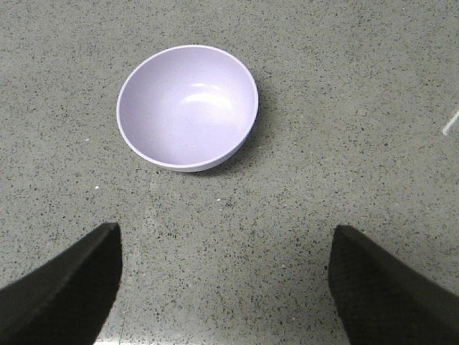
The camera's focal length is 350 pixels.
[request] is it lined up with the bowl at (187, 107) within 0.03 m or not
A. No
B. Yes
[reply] A. No
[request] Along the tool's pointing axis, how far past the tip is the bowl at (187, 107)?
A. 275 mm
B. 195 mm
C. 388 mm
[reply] A. 275 mm
